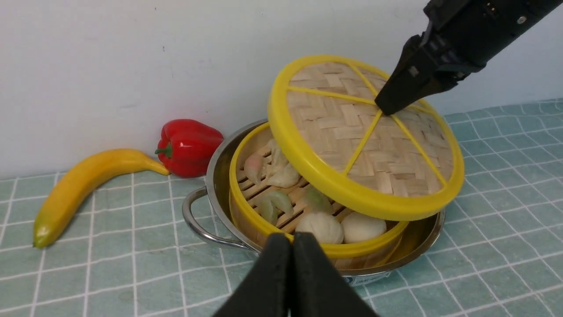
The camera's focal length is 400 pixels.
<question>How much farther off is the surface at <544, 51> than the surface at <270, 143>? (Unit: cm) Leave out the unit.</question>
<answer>23.0</answer>
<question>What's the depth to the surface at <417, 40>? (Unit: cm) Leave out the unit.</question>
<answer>33.6</answer>
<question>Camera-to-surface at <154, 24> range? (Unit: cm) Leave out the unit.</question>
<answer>46.7</answer>
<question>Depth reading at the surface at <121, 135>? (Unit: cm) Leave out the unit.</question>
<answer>54.8</answer>
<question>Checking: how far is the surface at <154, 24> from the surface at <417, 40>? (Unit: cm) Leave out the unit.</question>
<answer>30.1</answer>
